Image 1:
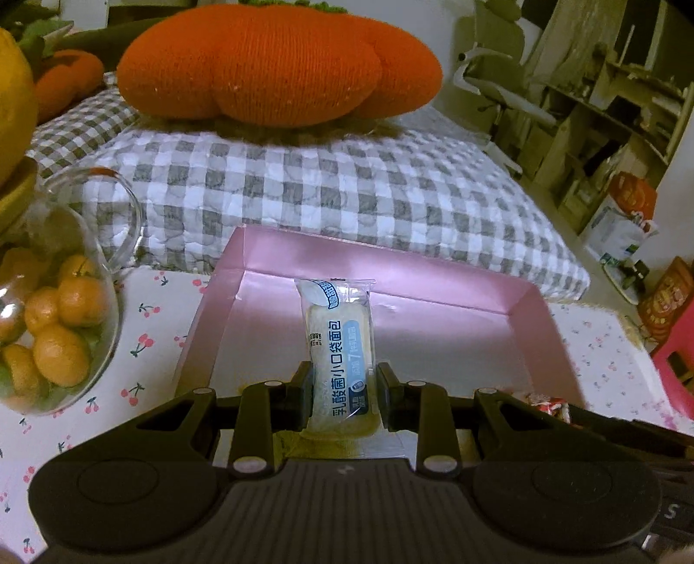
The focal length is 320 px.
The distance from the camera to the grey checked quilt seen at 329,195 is 24.6 centimeters.
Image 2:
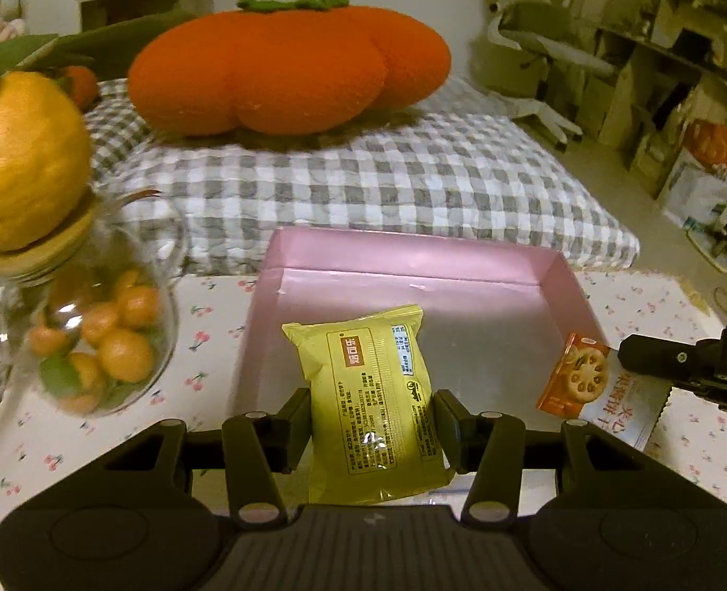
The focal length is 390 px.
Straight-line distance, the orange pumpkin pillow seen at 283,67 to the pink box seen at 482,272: 24.7 centimeters.
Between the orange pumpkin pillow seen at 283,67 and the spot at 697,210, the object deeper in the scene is the spot at 697,210.
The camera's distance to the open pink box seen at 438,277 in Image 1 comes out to 25.4 centimeters.
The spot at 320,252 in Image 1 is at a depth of 23.6 centimeters.
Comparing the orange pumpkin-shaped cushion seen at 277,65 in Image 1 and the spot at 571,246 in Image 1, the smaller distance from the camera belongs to the orange pumpkin-shaped cushion seen at 277,65 in Image 1.
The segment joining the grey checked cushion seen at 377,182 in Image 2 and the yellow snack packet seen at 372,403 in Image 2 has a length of 24.6 centimeters.
